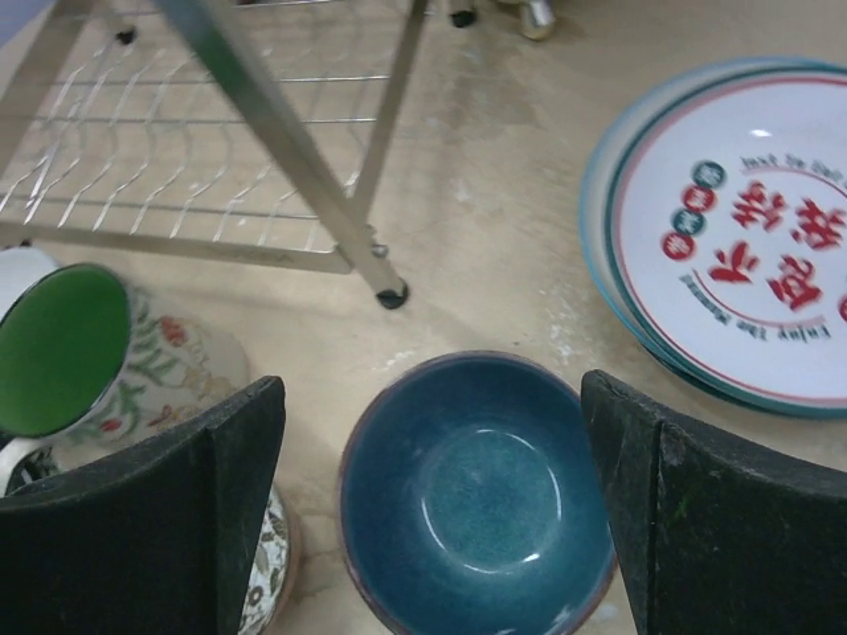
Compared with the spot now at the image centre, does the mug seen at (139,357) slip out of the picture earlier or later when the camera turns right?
Earlier
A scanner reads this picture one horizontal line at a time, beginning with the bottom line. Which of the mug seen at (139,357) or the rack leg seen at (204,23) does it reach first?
The mug
